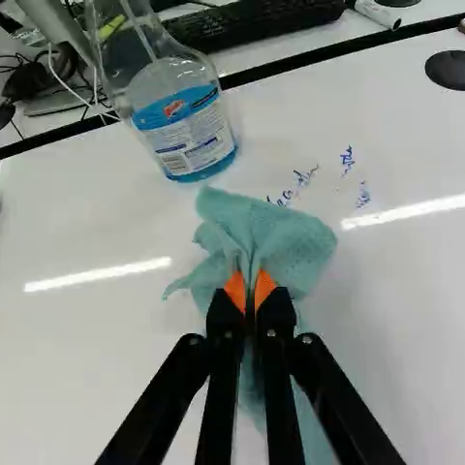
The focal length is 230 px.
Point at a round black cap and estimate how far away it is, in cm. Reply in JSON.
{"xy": [460, 71], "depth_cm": 32.0}
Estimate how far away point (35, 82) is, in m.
0.421
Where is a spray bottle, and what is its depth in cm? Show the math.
Position in the image: (183, 120)
Opposite edges: (118, 112), (197, 51)
Span in the image = sqrt((197 - 118)^2 + (112 - 51)^2) = 100 px
Physical span: about 9.8 cm
Depth = focal length * physical span / span in the image = 230 * 9.8 / 100 = 22.5 cm
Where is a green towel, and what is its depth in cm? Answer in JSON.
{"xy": [283, 238], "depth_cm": 16.0}
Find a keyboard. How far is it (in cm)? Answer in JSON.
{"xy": [255, 20], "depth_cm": 39.1}
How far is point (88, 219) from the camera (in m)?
0.333
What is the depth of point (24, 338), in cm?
28.0
